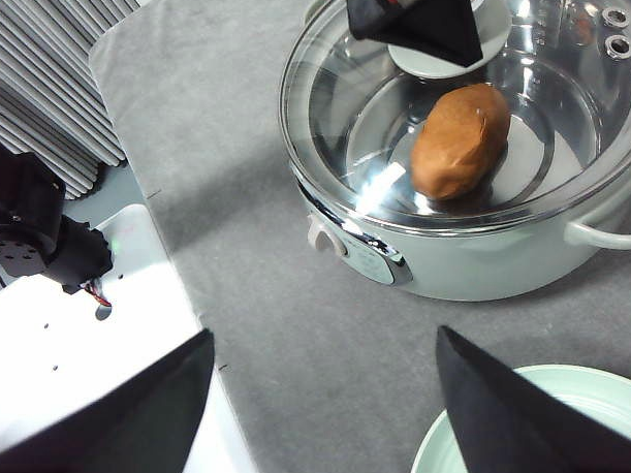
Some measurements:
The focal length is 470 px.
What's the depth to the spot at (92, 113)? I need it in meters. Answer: About 1.530 m
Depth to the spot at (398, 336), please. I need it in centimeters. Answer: About 37.5 cm
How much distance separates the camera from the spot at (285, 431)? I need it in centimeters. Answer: About 37.2 cm
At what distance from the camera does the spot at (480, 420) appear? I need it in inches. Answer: About 3.8 in
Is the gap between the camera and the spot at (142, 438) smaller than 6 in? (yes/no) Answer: Yes
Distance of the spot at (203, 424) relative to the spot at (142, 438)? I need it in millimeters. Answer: About 339 mm
